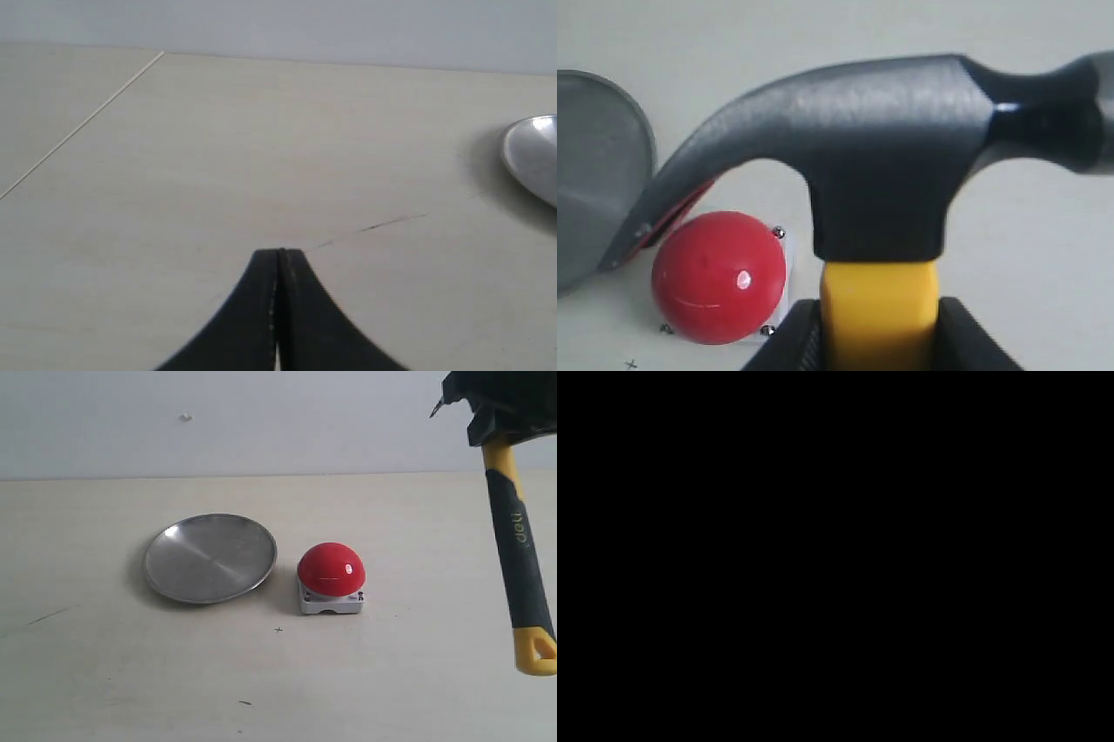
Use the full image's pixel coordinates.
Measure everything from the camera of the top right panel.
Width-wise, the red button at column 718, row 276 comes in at 9.3 cm.
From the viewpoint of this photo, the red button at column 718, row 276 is 33.6 cm away.
